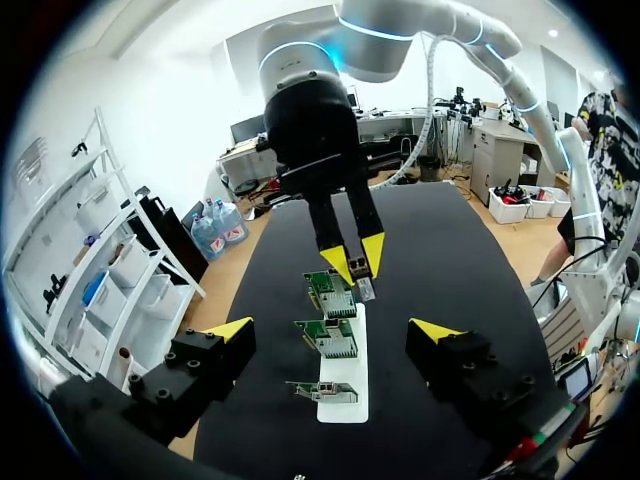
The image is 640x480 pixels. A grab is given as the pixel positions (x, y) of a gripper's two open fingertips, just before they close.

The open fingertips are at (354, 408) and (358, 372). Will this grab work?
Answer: No

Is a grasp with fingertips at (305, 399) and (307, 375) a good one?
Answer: Yes

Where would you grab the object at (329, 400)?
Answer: [[321, 376], [321, 406]]

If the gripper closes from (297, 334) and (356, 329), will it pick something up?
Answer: Yes

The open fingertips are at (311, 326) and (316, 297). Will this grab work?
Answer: No

